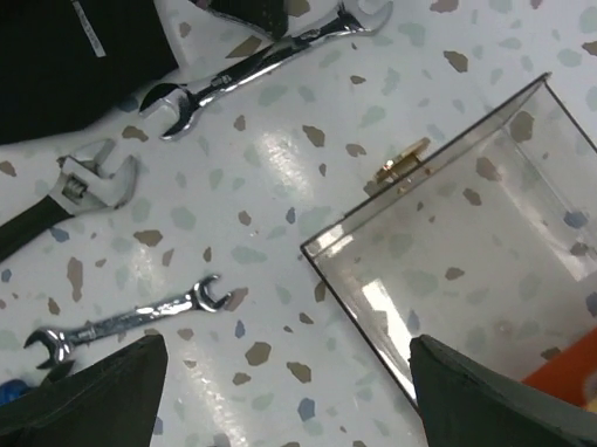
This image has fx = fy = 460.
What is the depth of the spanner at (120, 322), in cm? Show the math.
Physical size ~ 12.2 cm
Opposite edges: (46, 347), (208, 293)
Apparent size = sqrt((208 - 46)**2 + (347 - 293)**2) = 171 px
Depth = focal length * physical size / apparent size = 460 * 12.2 / 171 = 32.8 cm
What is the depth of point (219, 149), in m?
0.32
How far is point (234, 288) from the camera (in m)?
0.32
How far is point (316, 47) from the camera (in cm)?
31.4
